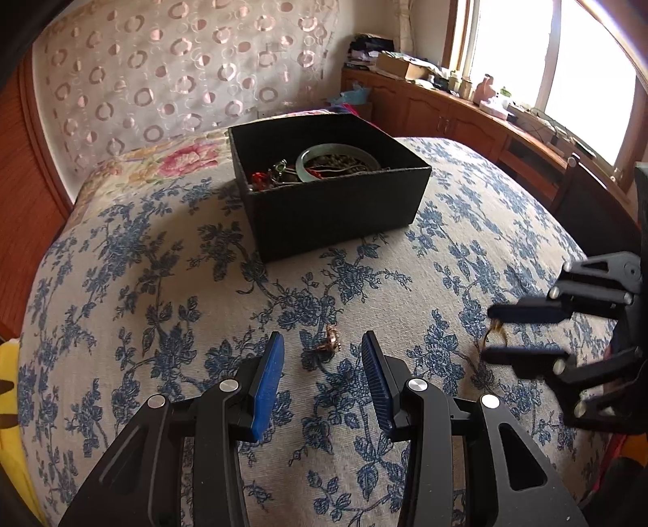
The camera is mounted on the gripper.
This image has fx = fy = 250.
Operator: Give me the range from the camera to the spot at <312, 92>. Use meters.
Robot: 1.643 meters.
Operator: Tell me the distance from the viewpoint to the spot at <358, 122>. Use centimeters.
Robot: 21.3 centimeters.
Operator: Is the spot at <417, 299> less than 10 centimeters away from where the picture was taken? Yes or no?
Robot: No.
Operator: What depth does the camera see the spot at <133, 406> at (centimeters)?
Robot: 9.8 centimeters.
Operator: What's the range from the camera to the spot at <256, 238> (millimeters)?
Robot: 148 millimeters.
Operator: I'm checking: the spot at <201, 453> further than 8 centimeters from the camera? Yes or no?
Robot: No.
